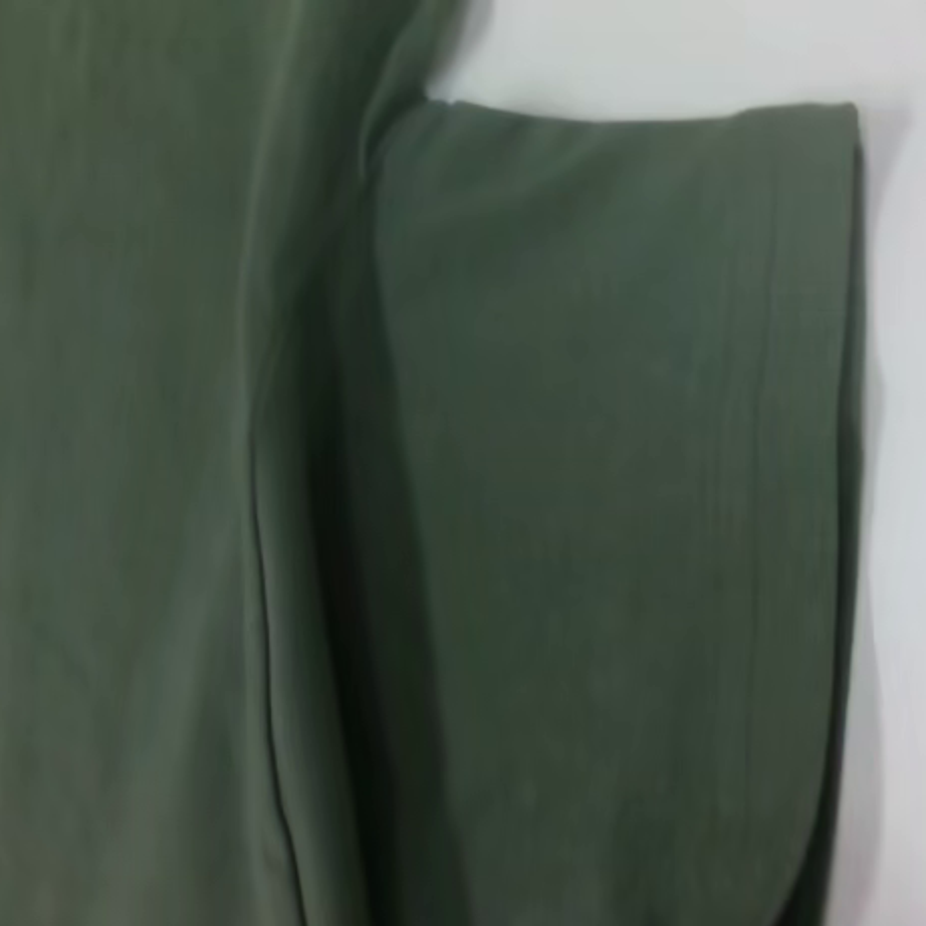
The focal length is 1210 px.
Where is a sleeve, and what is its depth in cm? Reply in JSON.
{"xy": [597, 463], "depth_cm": 23.1}
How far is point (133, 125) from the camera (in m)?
0.312
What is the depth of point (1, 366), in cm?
31.8
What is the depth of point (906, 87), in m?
0.219
